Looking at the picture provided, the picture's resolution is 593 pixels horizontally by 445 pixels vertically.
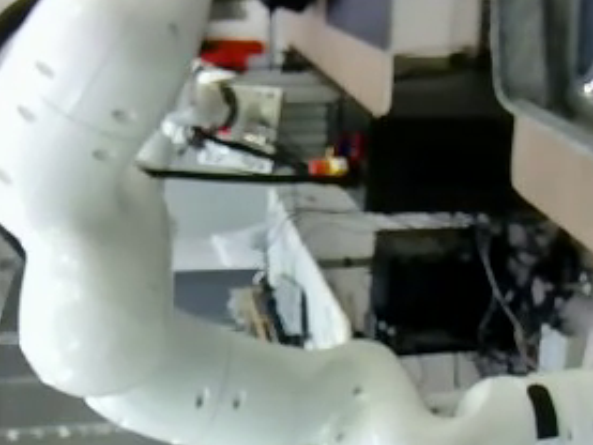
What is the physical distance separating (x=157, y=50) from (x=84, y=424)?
417.5cm

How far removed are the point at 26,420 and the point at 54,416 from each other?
0.169m

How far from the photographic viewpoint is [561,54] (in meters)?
0.711

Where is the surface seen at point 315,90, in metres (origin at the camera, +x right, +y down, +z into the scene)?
(0.055, -0.358, 2.103)

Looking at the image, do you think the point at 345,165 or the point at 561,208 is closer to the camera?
the point at 561,208

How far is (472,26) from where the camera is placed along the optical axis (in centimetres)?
277.1

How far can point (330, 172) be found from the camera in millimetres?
1769

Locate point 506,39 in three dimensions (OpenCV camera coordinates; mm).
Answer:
(199, -177, 716)

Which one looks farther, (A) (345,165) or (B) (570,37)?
(A) (345,165)

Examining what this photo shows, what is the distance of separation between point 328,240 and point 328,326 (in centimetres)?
63.4

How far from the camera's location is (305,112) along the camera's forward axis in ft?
6.836

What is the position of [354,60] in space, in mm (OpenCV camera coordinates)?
(142, -392, 1864)

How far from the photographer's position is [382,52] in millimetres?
1685

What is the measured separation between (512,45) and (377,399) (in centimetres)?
35.4

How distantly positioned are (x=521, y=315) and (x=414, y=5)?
1174 millimetres

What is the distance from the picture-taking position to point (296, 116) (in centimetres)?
207.9

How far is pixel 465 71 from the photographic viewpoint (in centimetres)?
227.0

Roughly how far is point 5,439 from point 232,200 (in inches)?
95.58

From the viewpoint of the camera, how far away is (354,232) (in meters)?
2.713

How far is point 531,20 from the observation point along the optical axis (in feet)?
2.316
